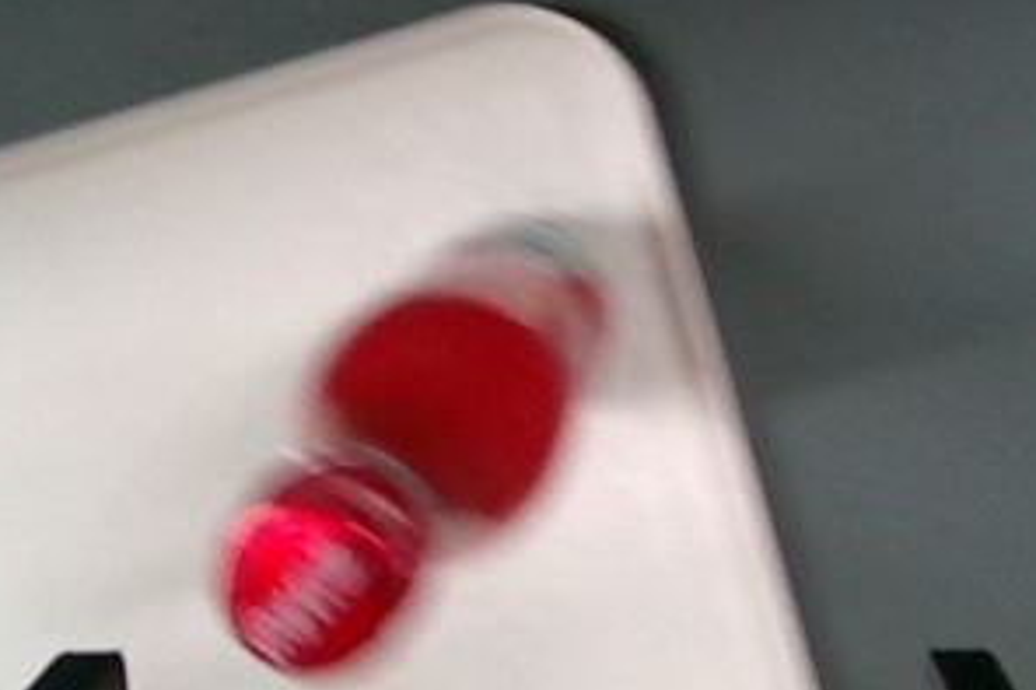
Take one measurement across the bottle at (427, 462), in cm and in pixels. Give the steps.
True span: about 4.5 cm
Edges: (326, 351), (486, 528)
Span in the image = sqrt((486 - 326)^2 + (528 - 351)^2) = 239 px
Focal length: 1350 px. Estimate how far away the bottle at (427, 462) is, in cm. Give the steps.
Distance = focal length * true span / span in the image = 1350 * 4.5 / 239 = 25.4 cm
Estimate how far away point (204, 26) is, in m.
0.35
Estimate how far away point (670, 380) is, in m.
0.35
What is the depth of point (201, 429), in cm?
36.3
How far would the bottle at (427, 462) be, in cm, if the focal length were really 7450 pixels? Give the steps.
Distance = focal length * true span / span in the image = 7450 * 4.5 / 239 = 140.3 cm
